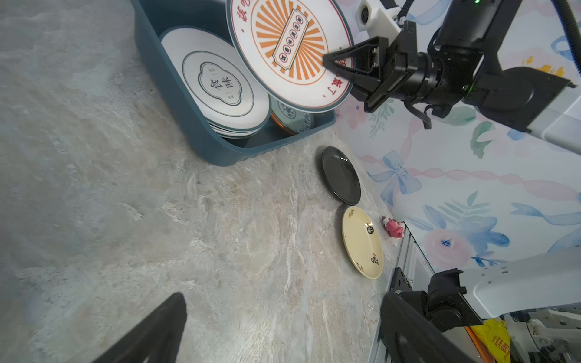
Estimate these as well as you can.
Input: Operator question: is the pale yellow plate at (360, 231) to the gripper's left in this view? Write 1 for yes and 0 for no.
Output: 0
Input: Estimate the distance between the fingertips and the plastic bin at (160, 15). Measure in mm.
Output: 378
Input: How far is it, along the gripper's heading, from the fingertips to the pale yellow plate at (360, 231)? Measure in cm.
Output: 32.7
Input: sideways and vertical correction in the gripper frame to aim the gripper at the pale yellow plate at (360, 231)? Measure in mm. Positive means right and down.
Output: (178, 225)
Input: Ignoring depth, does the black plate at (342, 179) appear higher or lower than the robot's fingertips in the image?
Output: higher
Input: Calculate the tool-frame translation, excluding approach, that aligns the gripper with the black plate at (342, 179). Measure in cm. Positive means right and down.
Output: (14.0, 13.1)
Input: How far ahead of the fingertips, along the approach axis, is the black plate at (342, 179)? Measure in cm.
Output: 39.9
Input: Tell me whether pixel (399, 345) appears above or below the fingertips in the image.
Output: below
